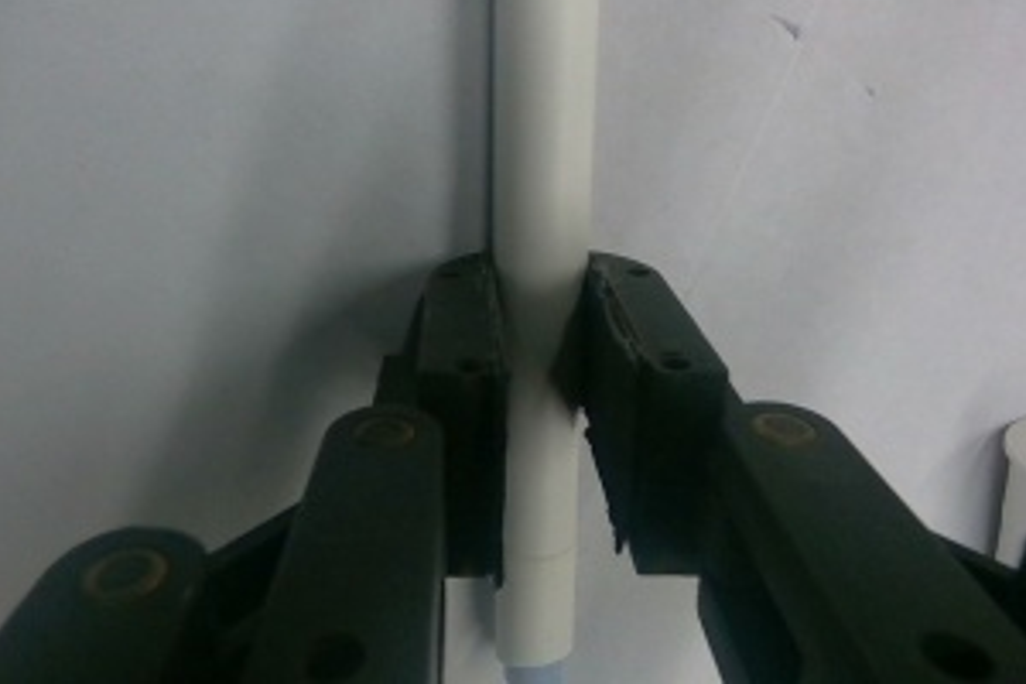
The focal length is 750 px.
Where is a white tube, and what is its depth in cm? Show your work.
Pixel: (555, 230)
Edge pixels: (497, 265), (583, 265)
Size in the image = 583 - 497 = 86 px
True size ~ 1.0 cm
Depth = focal length * true size / size in the image = 750 * 1.0 / 86 = 8.7 cm
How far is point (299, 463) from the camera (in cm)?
10.9
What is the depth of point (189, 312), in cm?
9.8
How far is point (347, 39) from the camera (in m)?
0.092
